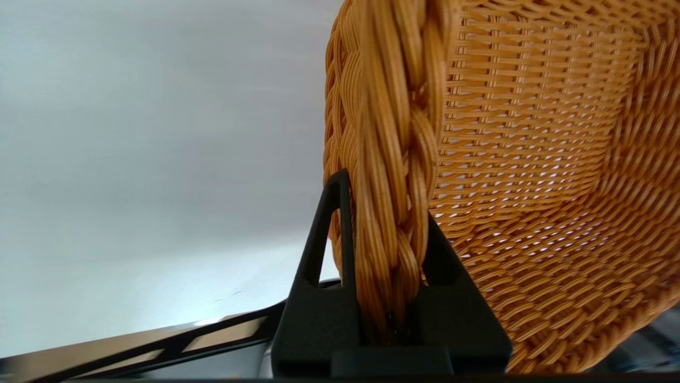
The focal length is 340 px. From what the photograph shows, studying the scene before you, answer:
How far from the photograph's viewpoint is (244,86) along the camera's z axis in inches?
8.17

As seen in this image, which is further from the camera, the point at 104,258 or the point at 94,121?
the point at 104,258

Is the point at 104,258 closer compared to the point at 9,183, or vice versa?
the point at 9,183

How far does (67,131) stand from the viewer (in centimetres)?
18.0

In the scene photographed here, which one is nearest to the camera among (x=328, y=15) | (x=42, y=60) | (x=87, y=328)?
(x=42, y=60)

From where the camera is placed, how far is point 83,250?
21.5cm

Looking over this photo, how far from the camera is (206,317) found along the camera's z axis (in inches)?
11.45

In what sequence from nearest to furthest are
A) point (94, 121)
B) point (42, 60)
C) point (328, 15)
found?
point (42, 60)
point (94, 121)
point (328, 15)

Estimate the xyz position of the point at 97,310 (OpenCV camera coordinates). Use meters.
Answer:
(-0.176, 0.081, 0.242)

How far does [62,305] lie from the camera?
0.228 m

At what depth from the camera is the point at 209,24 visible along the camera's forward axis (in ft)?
0.599

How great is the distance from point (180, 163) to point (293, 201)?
8.7 centimetres

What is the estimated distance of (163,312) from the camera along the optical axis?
0.268 metres

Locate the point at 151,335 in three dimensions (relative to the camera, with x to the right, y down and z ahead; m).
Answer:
(-0.156, 0.113, 0.274)

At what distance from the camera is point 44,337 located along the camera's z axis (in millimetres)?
235

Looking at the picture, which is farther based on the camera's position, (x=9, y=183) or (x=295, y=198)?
(x=295, y=198)

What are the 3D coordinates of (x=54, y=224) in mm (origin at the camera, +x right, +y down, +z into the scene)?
(-171, 17, 200)

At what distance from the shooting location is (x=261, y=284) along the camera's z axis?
11.79 inches

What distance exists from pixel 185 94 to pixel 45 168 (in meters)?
0.084

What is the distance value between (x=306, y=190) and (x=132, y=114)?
0.411ft

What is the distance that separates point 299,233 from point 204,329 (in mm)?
119

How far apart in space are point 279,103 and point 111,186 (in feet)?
0.371

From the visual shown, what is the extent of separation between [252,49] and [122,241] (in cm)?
14.9
